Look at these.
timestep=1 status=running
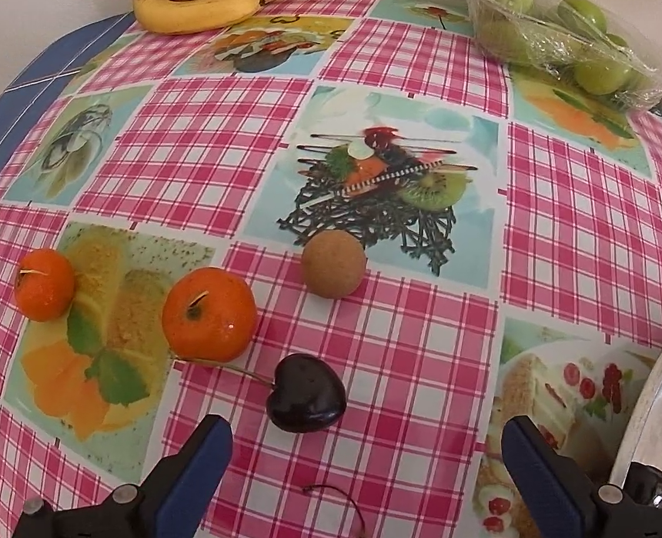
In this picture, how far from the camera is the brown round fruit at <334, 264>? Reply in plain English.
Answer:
The brown round fruit at <334, 264> sits about 13.5 cm away.
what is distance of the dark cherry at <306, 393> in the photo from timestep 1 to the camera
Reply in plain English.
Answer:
It's about 11.5 cm away.
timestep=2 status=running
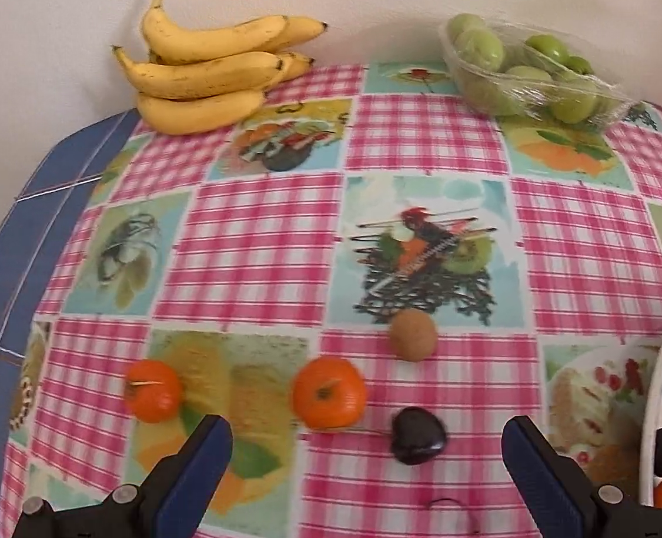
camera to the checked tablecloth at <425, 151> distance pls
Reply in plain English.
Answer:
Somewhere near 26.9 cm.
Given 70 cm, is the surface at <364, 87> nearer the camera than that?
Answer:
Yes
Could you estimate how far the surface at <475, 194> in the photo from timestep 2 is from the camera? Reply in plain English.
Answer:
23.8 cm from the camera.
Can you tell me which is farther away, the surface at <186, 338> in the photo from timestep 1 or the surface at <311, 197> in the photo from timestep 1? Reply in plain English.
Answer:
Looks like the surface at <311, 197> in the photo from timestep 1.
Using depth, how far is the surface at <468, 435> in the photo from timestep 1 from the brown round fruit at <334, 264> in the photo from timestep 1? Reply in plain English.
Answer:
Approximately 8.4 cm.
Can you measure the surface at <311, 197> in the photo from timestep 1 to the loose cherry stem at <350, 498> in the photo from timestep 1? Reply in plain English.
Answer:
I'd say 13.4 cm.
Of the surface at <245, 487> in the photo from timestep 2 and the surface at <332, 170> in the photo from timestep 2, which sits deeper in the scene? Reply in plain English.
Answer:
The more distant is the surface at <332, 170> in the photo from timestep 2.
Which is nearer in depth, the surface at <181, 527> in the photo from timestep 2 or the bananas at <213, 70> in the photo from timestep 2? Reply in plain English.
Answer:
The surface at <181, 527> in the photo from timestep 2 sits closer.
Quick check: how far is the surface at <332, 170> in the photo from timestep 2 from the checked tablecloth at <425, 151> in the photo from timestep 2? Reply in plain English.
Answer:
I get 7.4 cm.
